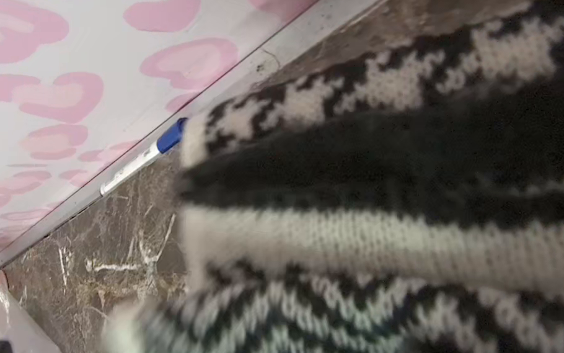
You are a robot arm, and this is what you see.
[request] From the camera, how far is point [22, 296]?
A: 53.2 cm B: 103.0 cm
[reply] A: 53.2 cm
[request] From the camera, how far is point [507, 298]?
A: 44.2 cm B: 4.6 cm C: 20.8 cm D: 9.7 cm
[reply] D: 9.7 cm
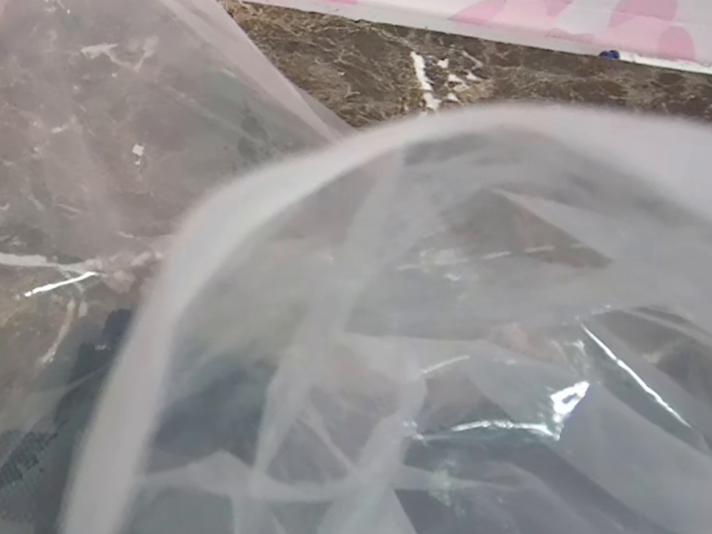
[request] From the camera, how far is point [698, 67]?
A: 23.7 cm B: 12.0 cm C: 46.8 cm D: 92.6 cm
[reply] C: 46.8 cm
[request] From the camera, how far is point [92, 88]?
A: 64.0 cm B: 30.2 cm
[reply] B: 30.2 cm
